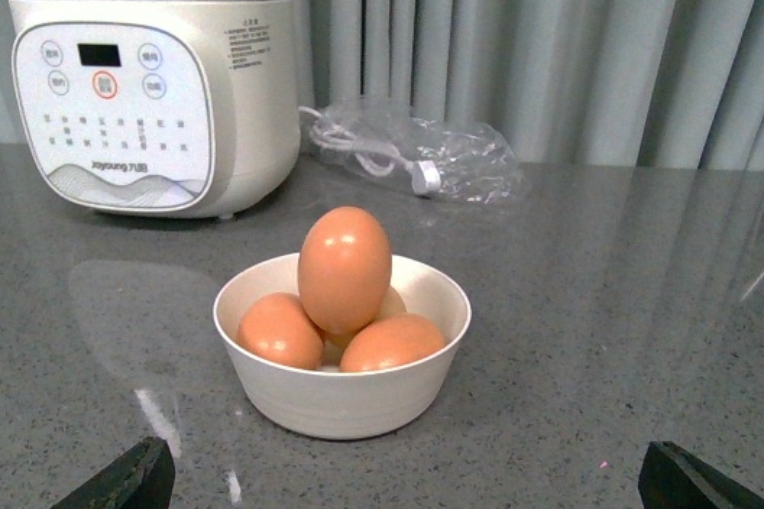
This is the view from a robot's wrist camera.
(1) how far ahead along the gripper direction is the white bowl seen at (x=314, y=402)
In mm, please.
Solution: 114 mm
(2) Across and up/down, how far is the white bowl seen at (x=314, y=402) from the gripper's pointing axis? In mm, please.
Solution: left by 23 mm, down by 76 mm
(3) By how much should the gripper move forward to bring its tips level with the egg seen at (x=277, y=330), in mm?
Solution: 155 mm
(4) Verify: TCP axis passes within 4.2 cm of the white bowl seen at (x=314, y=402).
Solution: nope
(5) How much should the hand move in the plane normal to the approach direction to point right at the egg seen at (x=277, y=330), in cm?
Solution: left by 4.2 cm, down by 6.6 cm
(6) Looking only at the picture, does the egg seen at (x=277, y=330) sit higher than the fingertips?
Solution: yep
